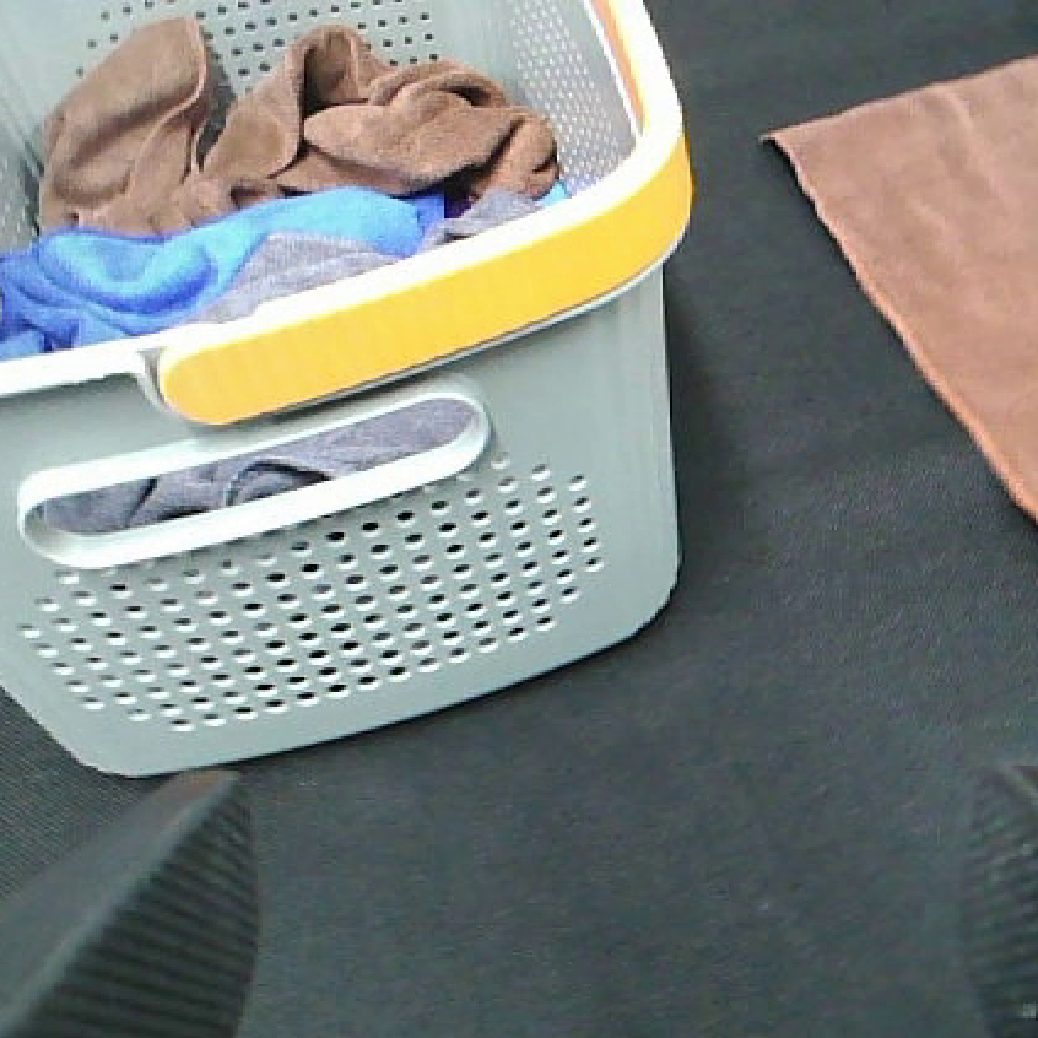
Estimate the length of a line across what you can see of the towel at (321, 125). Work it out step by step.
Physical size: about 22.4 cm
Opposite edges: (47, 125), (545, 125)
Size in pixels = 545 - 47 = 498 px
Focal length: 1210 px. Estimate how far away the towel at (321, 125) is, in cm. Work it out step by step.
Distance = focal length * physical size / size in pixels = 1210 * 22.4 / 498 = 54.4 cm
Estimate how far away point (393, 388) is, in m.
0.303
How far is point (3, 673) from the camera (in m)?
0.371
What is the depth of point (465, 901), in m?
0.385
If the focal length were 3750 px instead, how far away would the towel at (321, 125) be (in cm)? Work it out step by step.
Distance = focal length * physical size / size in pixels = 3750 * 22.4 / 498 = 168.7 cm
